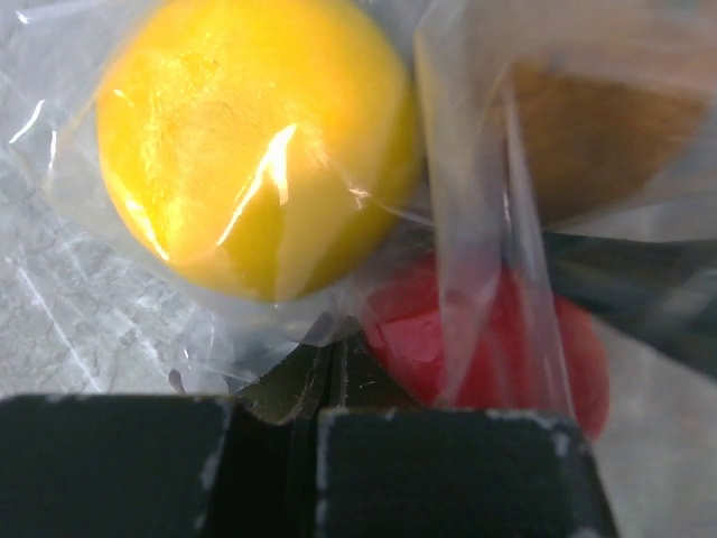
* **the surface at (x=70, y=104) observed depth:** 13.9 centimetres
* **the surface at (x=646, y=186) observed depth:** 14.0 centimetres
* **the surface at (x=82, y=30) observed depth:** 12.8 centimetres
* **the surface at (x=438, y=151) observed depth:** 13.2 centimetres
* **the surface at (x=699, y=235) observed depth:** 14.7 centimetres
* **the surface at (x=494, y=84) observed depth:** 12.6 centimetres
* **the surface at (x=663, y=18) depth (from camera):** 11.8 centimetres
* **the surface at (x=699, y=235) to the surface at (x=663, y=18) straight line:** 7.1 centimetres
